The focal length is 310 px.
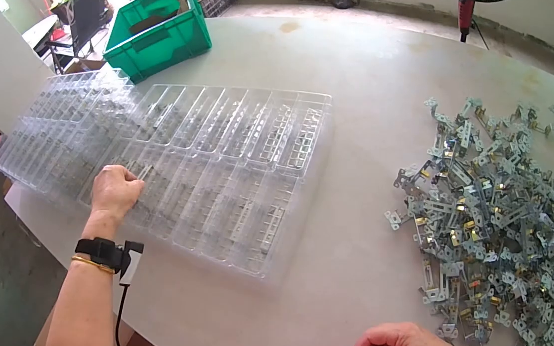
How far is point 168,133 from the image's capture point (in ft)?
2.046

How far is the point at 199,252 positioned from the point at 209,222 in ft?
0.205

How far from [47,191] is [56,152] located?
0.316ft

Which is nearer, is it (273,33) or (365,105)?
(365,105)

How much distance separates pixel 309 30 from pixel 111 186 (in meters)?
0.696

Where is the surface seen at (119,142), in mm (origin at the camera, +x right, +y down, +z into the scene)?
(-357, -73, 634)

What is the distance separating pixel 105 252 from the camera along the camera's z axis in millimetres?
364

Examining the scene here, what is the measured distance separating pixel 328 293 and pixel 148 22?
1195 millimetres

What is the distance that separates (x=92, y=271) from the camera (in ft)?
1.099

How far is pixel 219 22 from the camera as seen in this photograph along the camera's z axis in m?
0.947

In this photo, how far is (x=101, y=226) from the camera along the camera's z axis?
1.209 feet

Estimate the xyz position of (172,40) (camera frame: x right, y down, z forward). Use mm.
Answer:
(-291, -390, 800)

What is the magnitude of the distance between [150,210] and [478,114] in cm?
69.4

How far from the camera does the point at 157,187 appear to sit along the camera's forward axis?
1.778ft

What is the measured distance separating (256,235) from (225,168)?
5.71 inches

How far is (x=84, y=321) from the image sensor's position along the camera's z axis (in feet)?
0.951

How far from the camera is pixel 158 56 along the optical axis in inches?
32.55

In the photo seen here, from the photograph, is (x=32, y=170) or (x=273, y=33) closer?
(x=32, y=170)

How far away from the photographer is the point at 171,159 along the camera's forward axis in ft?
1.860

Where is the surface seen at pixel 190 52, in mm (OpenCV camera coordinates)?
(-250, -367, 852)
